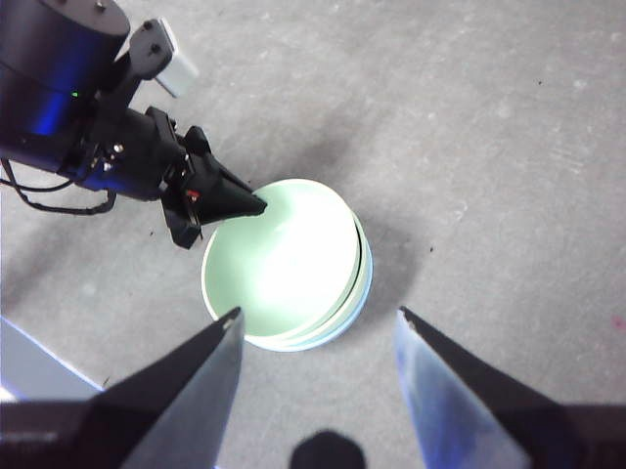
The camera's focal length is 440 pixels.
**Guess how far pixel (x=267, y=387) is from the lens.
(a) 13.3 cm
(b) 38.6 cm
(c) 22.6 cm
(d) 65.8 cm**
(b)

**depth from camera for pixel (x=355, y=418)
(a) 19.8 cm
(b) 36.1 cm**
(b)

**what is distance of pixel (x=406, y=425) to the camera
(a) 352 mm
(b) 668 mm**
(a)

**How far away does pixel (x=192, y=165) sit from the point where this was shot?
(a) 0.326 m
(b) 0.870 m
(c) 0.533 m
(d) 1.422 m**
(a)

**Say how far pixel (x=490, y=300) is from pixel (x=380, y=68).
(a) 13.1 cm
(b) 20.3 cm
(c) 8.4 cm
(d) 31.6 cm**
(d)

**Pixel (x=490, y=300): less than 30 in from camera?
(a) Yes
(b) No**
(a)

